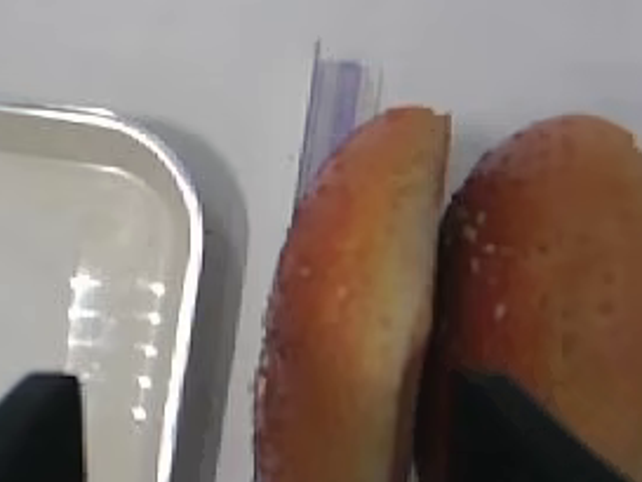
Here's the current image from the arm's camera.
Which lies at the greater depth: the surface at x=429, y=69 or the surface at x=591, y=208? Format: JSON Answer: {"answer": "surface at x=429, y=69"}
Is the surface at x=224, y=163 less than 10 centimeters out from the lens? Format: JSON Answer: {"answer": false}
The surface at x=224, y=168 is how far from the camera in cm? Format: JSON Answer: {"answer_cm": 28.5}
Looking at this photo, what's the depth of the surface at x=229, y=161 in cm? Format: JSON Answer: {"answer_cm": 28.5}
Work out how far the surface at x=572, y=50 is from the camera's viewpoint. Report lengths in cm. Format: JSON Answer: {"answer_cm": 27.6}
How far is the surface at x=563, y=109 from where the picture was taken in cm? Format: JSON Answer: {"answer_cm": 27.8}
